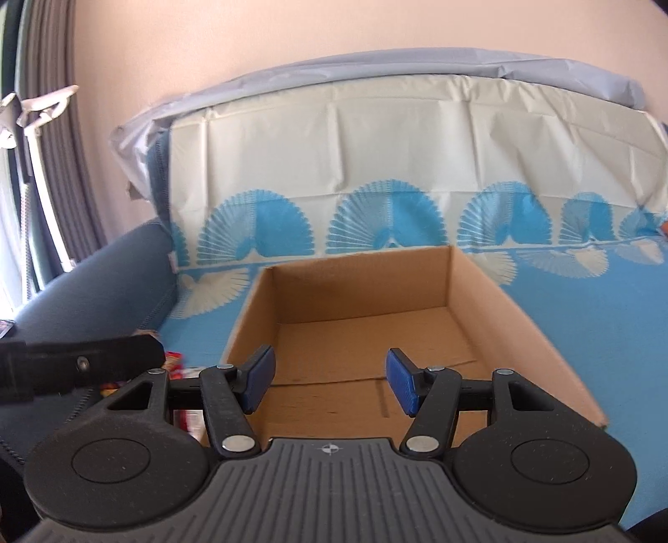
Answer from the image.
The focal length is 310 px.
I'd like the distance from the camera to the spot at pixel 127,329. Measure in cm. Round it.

47 centimeters

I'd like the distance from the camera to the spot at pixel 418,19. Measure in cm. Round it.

63 centimeters

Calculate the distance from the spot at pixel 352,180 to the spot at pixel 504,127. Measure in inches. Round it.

16 inches

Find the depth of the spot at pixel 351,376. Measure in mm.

366 millimeters

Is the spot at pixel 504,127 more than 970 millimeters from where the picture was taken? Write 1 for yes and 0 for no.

0

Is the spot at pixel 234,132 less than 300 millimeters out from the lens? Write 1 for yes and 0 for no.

0

